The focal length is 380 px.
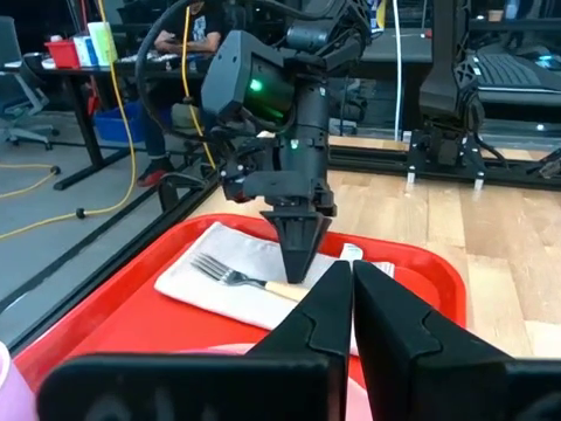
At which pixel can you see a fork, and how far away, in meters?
(220, 271), 0.419 meters

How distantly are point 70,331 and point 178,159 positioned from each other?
8.142ft

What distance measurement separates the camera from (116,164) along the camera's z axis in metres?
2.80

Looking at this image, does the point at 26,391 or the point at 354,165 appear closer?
the point at 26,391

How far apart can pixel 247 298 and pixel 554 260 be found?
0.36m

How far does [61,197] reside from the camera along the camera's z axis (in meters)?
2.41

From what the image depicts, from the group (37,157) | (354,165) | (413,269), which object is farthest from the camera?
(37,157)

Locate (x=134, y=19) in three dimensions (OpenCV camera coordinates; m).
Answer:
(-1.294, -1.706, 3.454)

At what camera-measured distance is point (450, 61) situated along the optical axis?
1.681ft

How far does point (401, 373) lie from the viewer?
0.06 m

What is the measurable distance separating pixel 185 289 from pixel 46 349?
0.414 feet

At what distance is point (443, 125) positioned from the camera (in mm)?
585

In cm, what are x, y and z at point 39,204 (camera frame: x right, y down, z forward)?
(-144.5, -3.8, 234.9)

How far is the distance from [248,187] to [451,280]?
0.22 metres

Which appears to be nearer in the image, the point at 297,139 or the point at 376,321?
the point at 376,321

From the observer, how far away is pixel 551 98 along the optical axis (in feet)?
2.54

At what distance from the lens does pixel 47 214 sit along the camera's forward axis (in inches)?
87.73

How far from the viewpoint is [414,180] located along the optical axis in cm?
60.8
